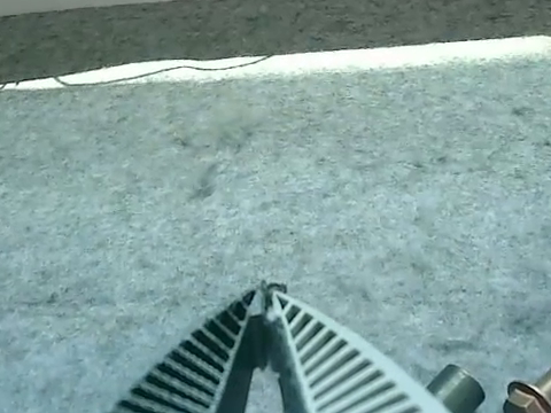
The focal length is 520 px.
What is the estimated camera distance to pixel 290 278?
24.5cm

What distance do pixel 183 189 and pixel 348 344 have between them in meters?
0.20

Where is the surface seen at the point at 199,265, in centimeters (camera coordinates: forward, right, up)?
(25.7, -3.8, -2.9)

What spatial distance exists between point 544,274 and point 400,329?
0.07 m

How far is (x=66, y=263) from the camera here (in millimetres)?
270

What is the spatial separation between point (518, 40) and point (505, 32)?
0.01 metres

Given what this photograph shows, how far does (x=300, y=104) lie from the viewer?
33.2 cm

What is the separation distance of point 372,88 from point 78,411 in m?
0.24

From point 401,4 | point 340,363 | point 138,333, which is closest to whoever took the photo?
point 340,363

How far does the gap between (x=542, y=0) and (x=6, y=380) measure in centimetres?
41.4

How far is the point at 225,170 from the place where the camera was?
30.0 cm

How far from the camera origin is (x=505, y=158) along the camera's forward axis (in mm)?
277

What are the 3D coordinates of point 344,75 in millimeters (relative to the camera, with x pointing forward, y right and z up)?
(347, 47, 88)

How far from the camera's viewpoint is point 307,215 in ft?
0.88

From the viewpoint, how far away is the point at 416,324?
0.723 ft

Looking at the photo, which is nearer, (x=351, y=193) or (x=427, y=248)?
(x=427, y=248)

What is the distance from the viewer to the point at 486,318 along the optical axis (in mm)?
218

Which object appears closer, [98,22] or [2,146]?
[2,146]

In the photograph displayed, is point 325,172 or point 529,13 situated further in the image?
point 529,13

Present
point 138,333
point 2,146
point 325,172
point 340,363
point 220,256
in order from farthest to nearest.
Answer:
point 2,146, point 325,172, point 220,256, point 138,333, point 340,363

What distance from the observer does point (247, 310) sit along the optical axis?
123 mm

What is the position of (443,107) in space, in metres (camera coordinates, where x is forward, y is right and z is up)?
(0.312, 0.102, 0.060)

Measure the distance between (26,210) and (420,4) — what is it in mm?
312
